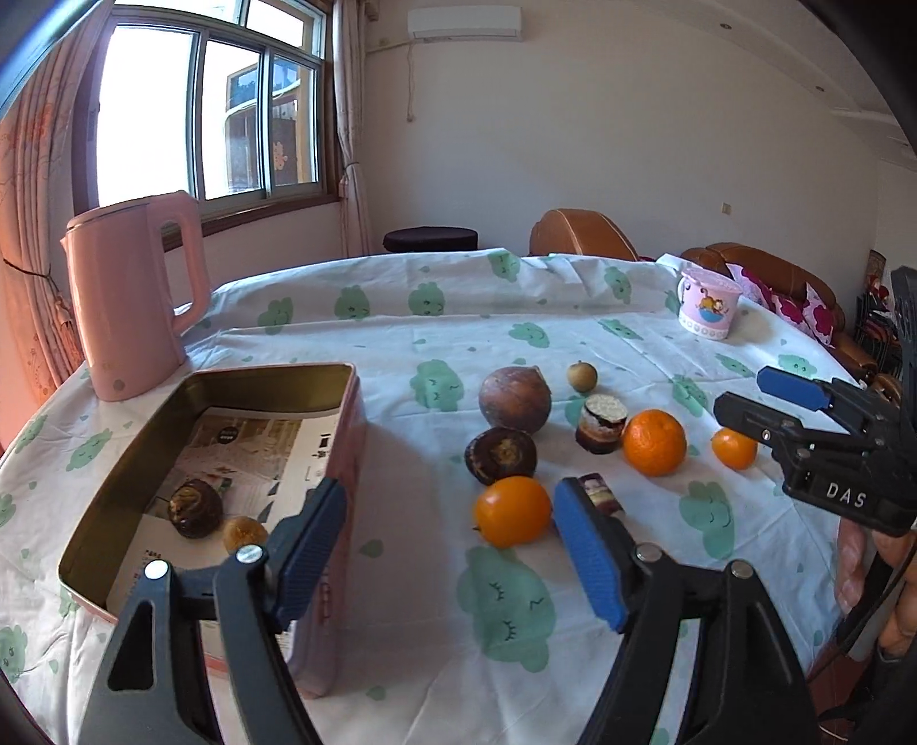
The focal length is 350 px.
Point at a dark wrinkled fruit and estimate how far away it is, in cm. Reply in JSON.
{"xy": [498, 454], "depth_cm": 19.9}
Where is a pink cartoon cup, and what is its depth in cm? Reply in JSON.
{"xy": [708, 295], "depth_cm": 37.5}
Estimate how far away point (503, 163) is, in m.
2.061
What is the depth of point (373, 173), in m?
2.178
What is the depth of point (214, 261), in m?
1.122
